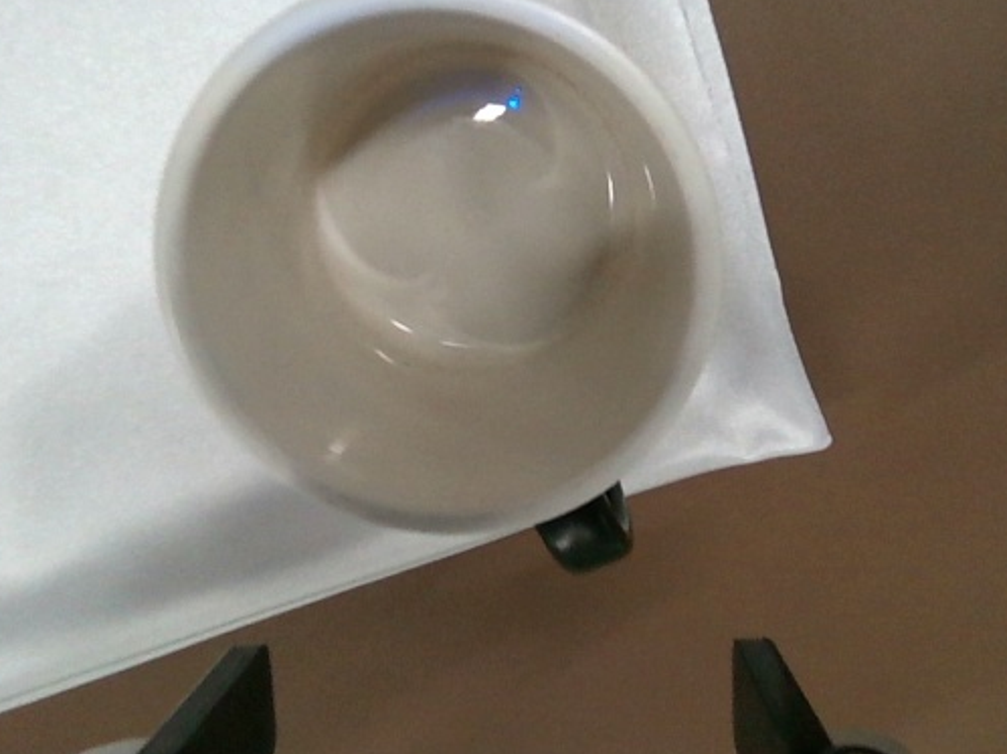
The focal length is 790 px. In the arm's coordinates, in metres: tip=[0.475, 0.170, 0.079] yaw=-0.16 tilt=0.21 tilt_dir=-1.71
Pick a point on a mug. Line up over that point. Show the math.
Mug: at (441, 253)
Spot straight below the gripper: (517, 478)
Error right in the picture ~ -0.019 m
Error up in the picture ~ 0.071 m
Picture right, in the arm's axes = (cos(yaw), sin(yaw)) = (cos(-0.16), sin(-0.16)) = (0.987, -0.159)
Picture up, in the arm's axes = (-sin(yaw), cos(yaw)) = (0.159, 0.987)
Move = error right * picture right + error up * picture up = -0.019 * (0.987, -0.159) + 0.071 * (0.159, 0.987) = (-0.007, 0.073) m
New position = tip + move = (0.475, 0.170) + (-0.007, 0.073) = (0.468, 0.243) m
Length of the move = sqrt((-0.007)**2 + 0.073**2) = 0.073 m
Lined up before the move (within 0.02 m)? 0.073 >= 0.02, so no
